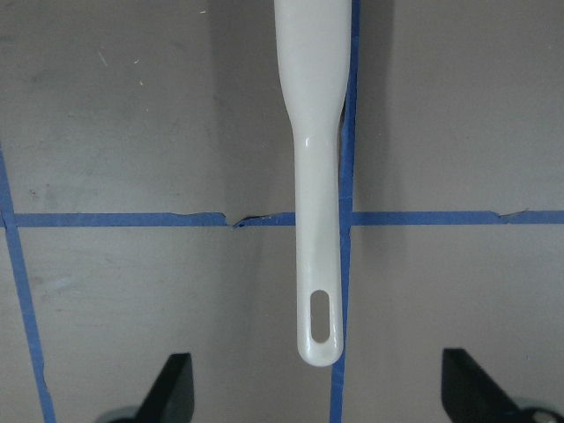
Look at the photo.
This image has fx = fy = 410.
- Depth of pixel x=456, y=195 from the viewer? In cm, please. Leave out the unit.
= 28.3
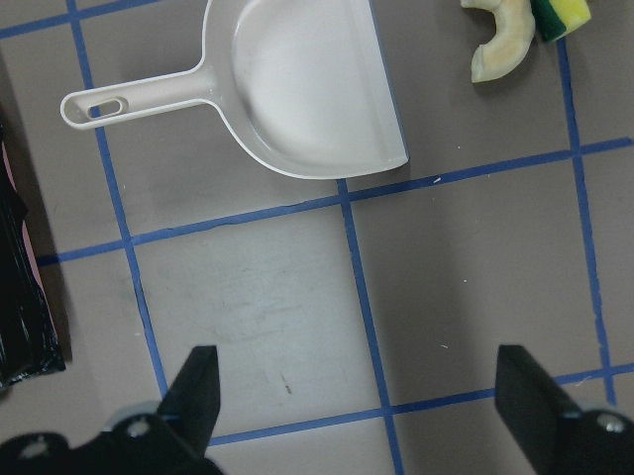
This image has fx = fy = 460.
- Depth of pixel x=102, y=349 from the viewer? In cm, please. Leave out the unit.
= 51.5
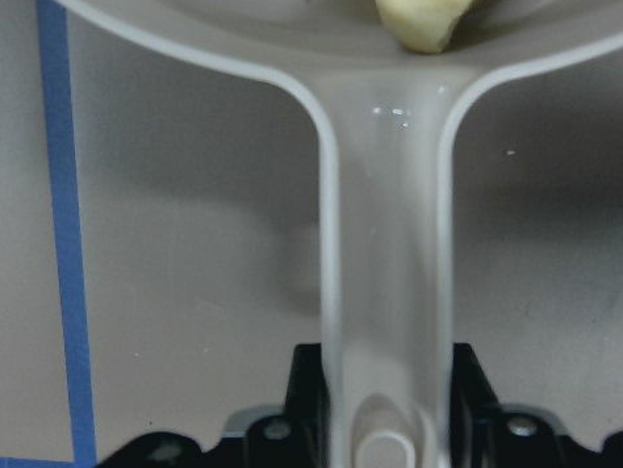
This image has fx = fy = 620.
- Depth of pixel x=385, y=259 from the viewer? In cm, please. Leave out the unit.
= 15.3
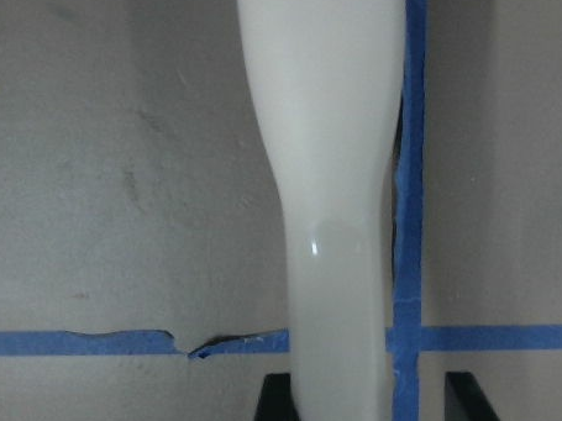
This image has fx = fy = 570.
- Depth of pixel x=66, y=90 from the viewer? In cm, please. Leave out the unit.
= 19.0
